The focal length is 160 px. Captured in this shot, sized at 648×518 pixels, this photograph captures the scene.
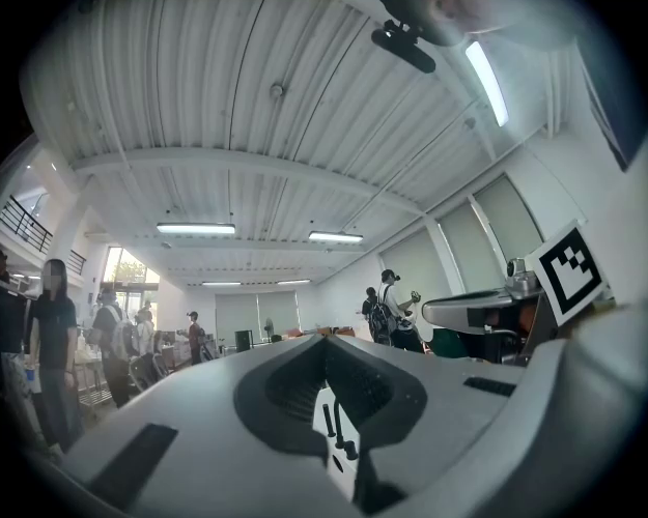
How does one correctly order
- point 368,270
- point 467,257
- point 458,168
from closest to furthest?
point 458,168 < point 467,257 < point 368,270

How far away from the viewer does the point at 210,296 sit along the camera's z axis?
15.070 ft

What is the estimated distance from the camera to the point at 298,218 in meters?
2.85

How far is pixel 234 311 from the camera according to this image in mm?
4897

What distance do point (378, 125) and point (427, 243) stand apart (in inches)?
114.18

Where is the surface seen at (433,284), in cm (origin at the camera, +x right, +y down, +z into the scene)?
(254.5, 58.9, 320.2)

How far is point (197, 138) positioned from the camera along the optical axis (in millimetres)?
1117

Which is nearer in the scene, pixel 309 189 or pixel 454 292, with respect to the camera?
pixel 309 189

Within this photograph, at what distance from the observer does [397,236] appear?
3.94 m

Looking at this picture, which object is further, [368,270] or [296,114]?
[368,270]

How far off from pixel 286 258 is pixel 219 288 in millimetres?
2778

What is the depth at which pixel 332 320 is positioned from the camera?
6329 millimetres

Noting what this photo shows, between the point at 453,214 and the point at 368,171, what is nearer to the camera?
the point at 368,171

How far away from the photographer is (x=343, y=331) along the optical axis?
5158 millimetres

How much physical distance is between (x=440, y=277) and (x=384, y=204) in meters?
2.07

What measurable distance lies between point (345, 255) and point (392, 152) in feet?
11.93

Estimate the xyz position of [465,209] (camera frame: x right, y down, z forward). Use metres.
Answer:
(2.936, -1.031, 2.562)

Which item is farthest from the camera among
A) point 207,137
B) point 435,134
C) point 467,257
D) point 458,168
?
point 467,257

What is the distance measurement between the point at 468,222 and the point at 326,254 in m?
3.74

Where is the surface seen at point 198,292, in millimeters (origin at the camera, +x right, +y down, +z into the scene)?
(-4200, 1129, 4418)

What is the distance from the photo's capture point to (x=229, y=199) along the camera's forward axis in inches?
80.46

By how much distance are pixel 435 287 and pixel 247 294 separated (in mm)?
5788

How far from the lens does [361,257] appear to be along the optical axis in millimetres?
5105
